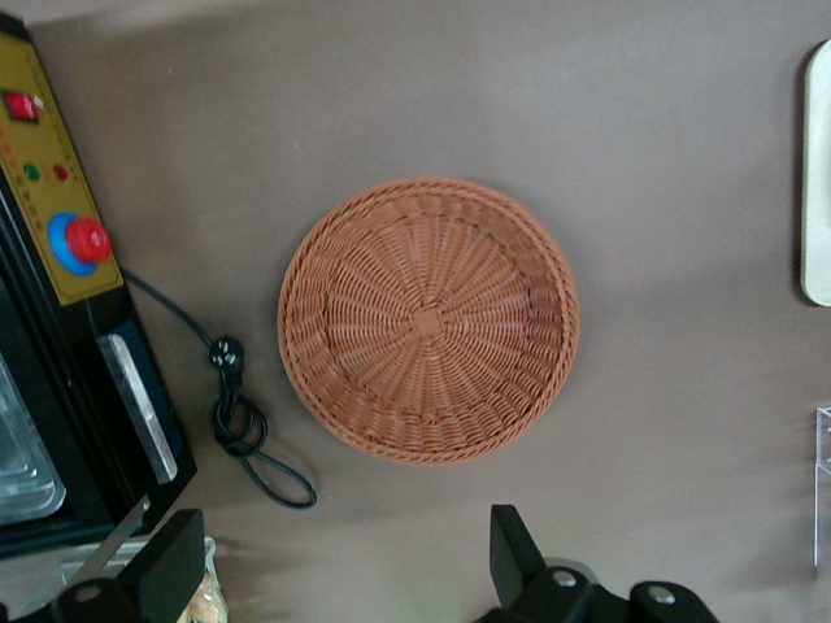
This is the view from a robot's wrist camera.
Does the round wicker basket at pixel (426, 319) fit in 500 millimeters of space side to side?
Yes
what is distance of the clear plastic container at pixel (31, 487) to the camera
About 472 millimeters
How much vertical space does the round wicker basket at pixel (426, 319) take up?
About 54 millimeters
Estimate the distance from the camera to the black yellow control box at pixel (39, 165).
About 435 millimeters
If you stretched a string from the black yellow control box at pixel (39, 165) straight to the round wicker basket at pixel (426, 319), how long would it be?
About 375 millimeters
